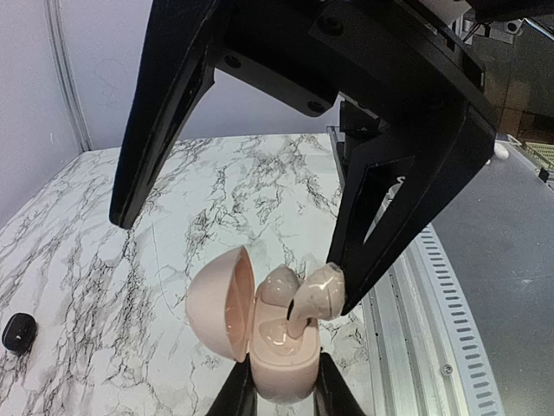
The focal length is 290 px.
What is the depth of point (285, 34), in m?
0.089
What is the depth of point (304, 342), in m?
0.076
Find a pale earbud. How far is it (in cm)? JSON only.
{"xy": [318, 299], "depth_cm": 8.0}
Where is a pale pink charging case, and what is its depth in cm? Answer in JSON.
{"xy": [226, 314], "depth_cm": 7.1}
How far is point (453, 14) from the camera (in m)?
0.066
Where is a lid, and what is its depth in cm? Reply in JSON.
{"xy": [220, 295], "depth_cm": 7.4}
